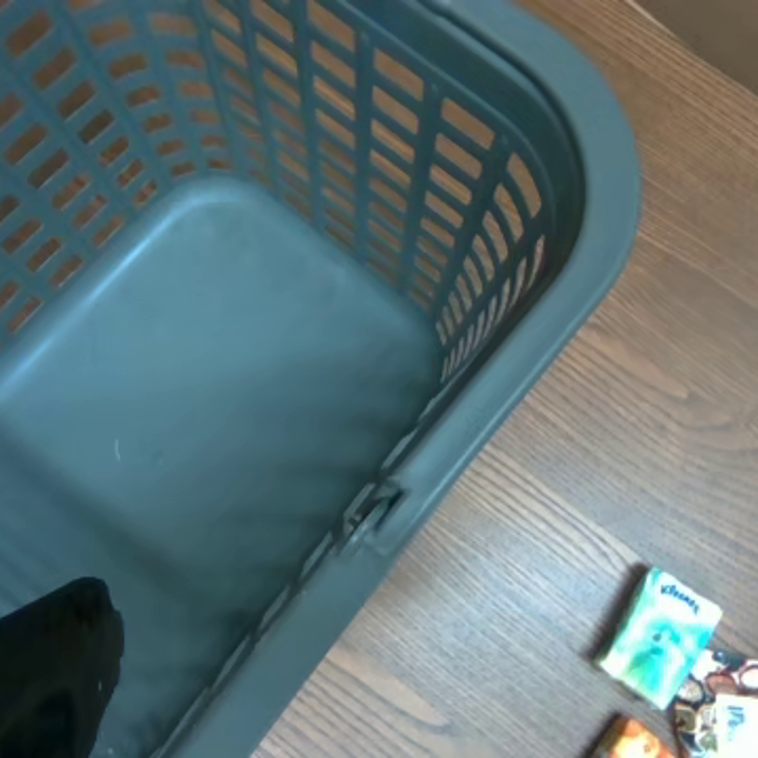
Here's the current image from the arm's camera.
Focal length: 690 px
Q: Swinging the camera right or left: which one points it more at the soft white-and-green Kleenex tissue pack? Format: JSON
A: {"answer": "right"}
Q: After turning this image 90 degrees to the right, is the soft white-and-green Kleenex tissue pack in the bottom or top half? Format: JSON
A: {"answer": "bottom"}
